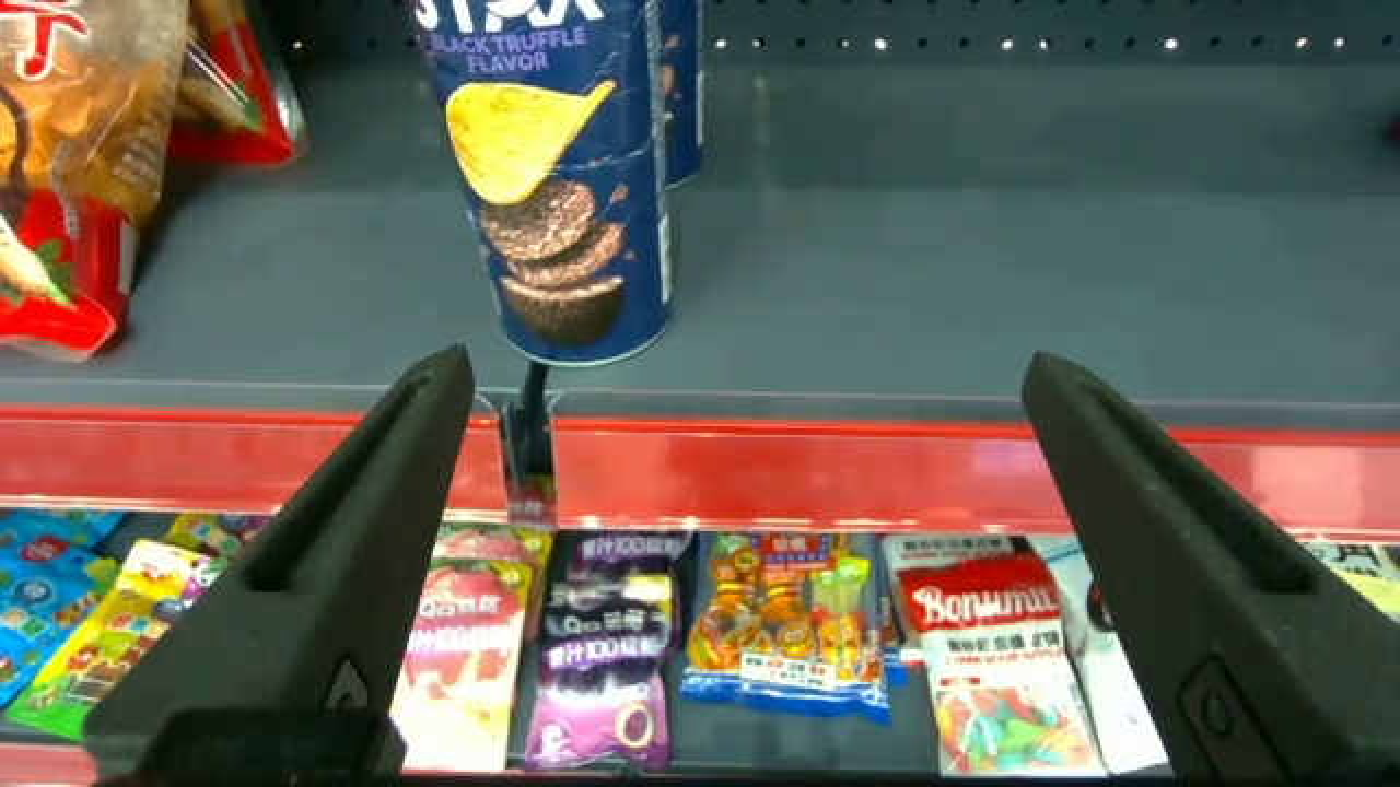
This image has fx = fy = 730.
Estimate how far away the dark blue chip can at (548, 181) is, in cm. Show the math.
Physical size ≈ 6.2 cm
Edge pixels: (465, 184), (668, 178)
Size in the image = √((668 − 465)² + (184 − 178)²) = 203 px
Depth = focal length × physical size ÷ size in the image = 730 × 6.2 ÷ 203 = 22.3 cm
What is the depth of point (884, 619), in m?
0.623
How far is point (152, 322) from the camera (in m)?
0.286
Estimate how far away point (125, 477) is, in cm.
27.1
